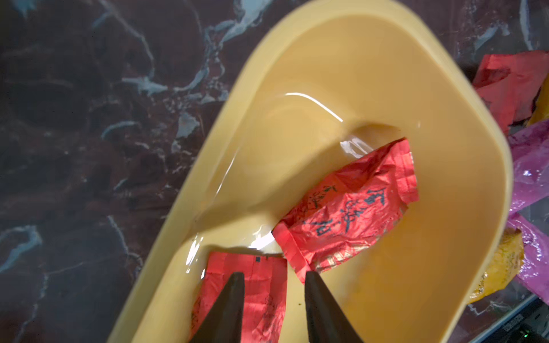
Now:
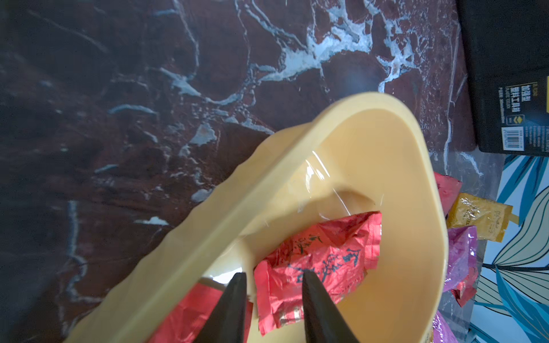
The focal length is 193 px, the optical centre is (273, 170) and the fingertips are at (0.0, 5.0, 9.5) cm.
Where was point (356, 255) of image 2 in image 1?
[381, 194]
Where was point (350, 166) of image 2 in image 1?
[355, 98]
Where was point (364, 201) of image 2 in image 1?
[388, 130]
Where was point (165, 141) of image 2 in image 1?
[155, 144]
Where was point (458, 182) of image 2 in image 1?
[546, 54]
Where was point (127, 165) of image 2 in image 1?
[134, 175]
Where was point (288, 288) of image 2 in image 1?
[312, 241]
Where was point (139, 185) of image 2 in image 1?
[151, 189]
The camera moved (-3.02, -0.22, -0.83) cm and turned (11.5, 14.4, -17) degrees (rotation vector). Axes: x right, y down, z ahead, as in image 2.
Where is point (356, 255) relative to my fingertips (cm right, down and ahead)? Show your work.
Match in image 1: (381, 194)
Lens distortion: small
With the camera's turn undone = (381, 194) rotated by (-11.5, -14.4, 17) degrees = (312, 253)
Parallax in x = 312 - 356 = -44 px
Pixels from centre = 312 - 273 = 39 px
Depth = (focal length * move right - pixels from centre * move ahead) / parallax = (193 * (-3.02) - 39 * (-0.83)) / (-44) = (-582.86 - (-32.37)) / (-44) = -550.49 / (-44) = 12.5 cm
Right of the camera ≈ 5.4 cm
Down from the camera ≈ 5.2 cm
Offset = (right, down, depth) - fingertips = (5.4, 5.2, 12.5) - (0.0, 5.0, 9.5) = (5.4, 0.2, 3.0) cm
Is that point where the fingertips would close? no
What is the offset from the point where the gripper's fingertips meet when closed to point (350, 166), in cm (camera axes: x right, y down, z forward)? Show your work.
Match in image 1: (355, 98)
Lens distortion: small
With the camera's turn undone = (355, 98) rotated by (-11.5, -14.4, 17) degrees = (310, 160)
Parallax in x = 310 - 350 = -40 px
Pixels from centre = 310 - 273 = 37 px
Depth = (focal length * move right - pixels from centre * move ahead) / parallax = (193 * (-3.02) - 37 * (-0.83)) / (-40) = (-582.86 - (-30.71)) / (-40) = -552.15 / (-40) = 13.8 cm
Right of the camera = (x - centre x) * depth / focal length = (350 - 273) * 13.8 / 193 = 5.5 cm
Down from the camera = (y - centre y) * depth / focal length = (166 - 170) * 13.8 / 193 = -0.3 cm
Offset = (right, down, depth) - fingertips = (5.5, -0.3, 13.8) - (0.0, 5.0, 9.5) = (5.5, -5.3, 4.3) cm
Is that point where the fingertips would close? no
